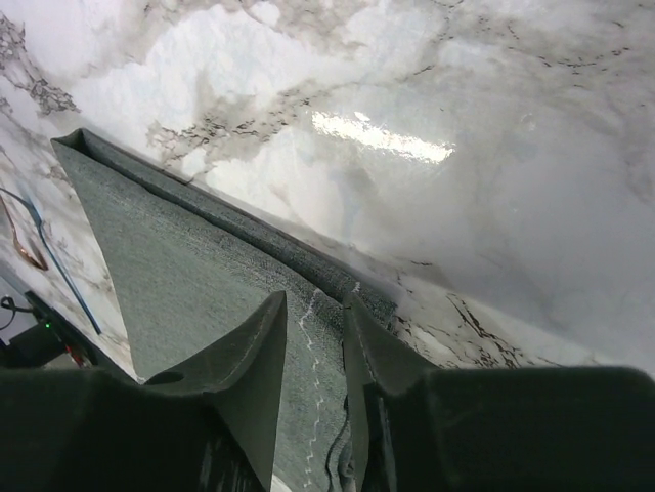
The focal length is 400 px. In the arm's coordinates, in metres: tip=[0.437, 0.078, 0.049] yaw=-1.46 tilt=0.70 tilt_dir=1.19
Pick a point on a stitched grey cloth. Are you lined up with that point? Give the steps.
Stitched grey cloth: pixel (178, 301)
Where the gripper would land, going straight down: (360, 262)
Offset right in the picture ≈ -0.151 m
Offset up in the picture ≈ -0.093 m
Picture right, in the arm's axes = (cos(yaw), sin(yaw)) = (cos(-1.46), sin(-1.46)) = (0.111, -0.994)
Picture up, in the arm's axes = (-sin(yaw), cos(yaw)) = (0.994, 0.111)
Move = offset right · picture right + offset up · picture up = -0.151 · (0.111, -0.994) + (-0.093) · (0.994, 0.111) = (-0.109, 0.140) m
New position = tip + move = (0.437, 0.078) + (-0.109, 0.140) = (0.328, 0.218) m
Distance to move = √((-0.109)² + 0.140²) = 0.177 m
Lined up (within 0.02 m)? 0.177 ≥ 0.02, so no
